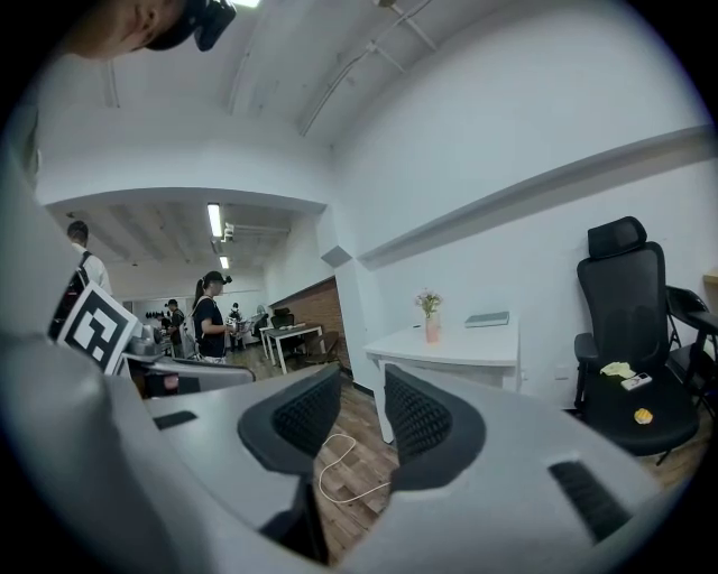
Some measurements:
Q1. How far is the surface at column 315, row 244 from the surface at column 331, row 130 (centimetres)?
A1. 162

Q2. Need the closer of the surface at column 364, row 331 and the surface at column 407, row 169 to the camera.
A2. surface at column 407, row 169

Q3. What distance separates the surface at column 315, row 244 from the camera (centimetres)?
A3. 255

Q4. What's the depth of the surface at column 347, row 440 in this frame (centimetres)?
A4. 102

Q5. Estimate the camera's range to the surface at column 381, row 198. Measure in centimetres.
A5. 137

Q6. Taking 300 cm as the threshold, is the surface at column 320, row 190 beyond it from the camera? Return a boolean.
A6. false

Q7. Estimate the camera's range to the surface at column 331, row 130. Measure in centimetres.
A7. 169

